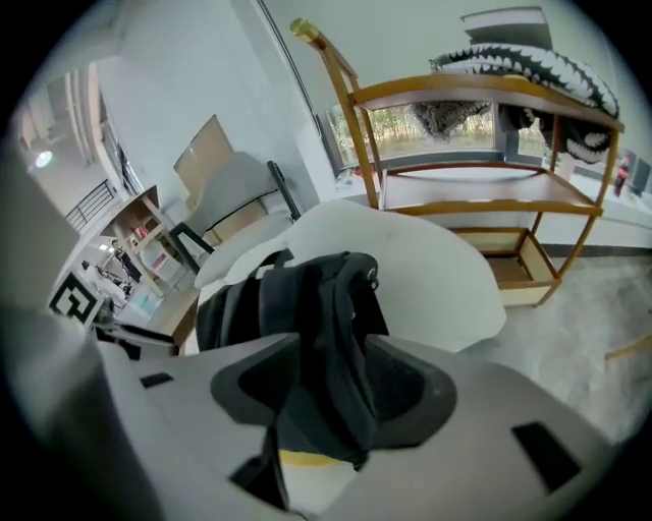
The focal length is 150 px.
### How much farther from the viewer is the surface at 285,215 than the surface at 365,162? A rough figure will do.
25 cm.

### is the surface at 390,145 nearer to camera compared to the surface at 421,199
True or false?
False.

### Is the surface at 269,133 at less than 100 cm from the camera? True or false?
True.

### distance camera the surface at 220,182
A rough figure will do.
61 cm.

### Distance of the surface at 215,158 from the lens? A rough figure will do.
64 cm.

